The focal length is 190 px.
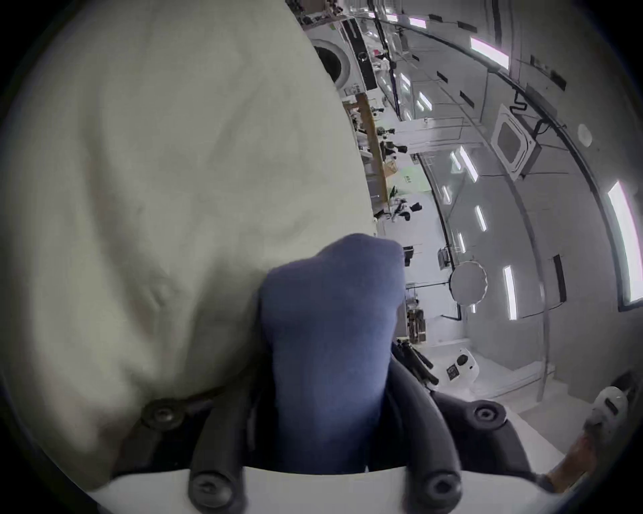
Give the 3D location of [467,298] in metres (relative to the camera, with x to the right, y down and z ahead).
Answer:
(2.619, 0.736, 2.741)

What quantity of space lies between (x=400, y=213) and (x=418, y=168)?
228.8 cm

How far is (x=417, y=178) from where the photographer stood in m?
4.66

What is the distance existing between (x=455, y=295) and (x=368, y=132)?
3.10 metres

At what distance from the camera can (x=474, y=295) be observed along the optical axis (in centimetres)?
267.8

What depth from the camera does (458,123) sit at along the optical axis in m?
4.43

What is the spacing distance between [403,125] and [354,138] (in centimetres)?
653.2

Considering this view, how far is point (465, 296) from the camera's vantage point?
109.18 inches

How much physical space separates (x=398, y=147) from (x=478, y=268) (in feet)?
10.31

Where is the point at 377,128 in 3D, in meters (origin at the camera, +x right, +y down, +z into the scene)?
(1.606, -3.708, 4.510)

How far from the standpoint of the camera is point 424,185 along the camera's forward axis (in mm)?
4516

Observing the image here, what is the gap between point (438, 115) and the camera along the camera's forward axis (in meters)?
4.99

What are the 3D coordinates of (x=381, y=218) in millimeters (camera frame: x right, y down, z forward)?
(1411, -920, 4308)

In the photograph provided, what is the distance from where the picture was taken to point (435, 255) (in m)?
6.88

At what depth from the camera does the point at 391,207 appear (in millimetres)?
3938

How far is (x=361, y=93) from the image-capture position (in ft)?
3.35

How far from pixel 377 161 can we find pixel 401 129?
5.32 metres
